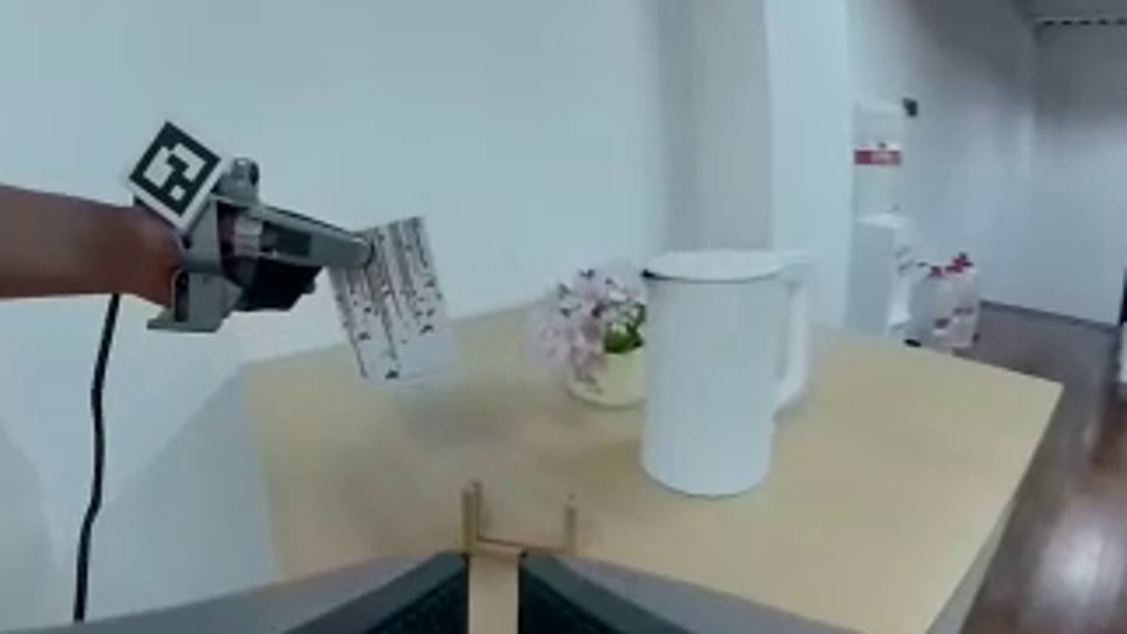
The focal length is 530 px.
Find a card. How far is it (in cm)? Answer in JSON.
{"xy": [393, 299], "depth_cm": 42.8}
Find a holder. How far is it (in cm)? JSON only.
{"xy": [505, 544], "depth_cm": 43.6}
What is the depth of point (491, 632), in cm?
34.9
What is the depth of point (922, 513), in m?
0.399
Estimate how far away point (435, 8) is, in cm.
105.9
